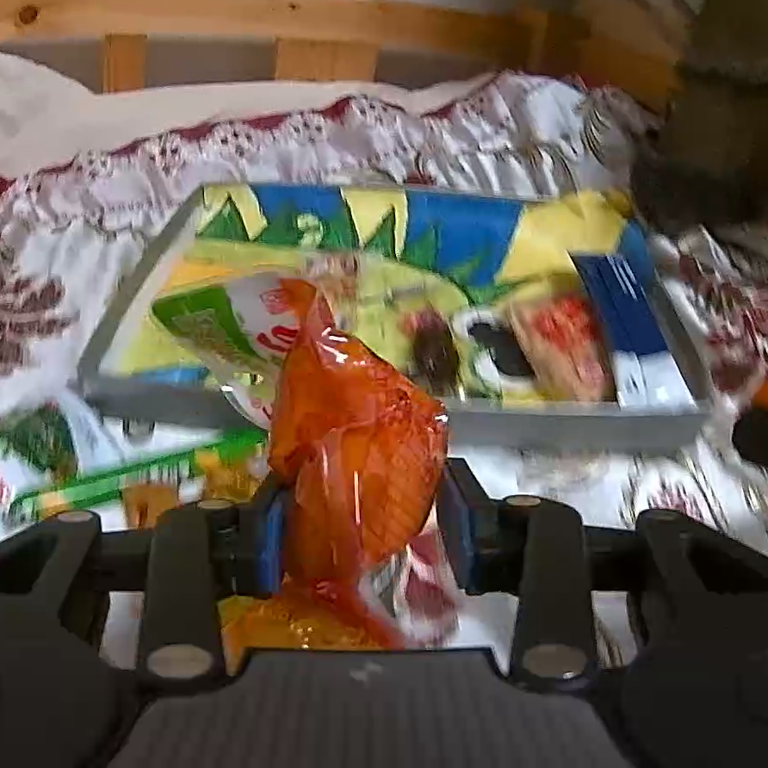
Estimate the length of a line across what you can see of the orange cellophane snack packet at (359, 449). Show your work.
Actual span ≈ 3.5 cm
Opposite edges: (271, 426), (440, 471)
Span in the image = √((440 - 271)² + (471 - 426)²) = 175 px
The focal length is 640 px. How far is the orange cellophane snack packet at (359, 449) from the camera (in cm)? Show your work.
Distance = focal length · actual span / span in the image = 640 · 3.5 / 175 = 12.8 cm
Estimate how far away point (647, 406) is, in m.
0.32
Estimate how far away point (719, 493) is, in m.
0.33
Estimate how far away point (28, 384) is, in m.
0.34
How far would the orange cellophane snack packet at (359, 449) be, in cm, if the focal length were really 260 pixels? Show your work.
Distance = focal length · actual span / span in the image = 260 · 3.5 / 175 = 5.2 cm
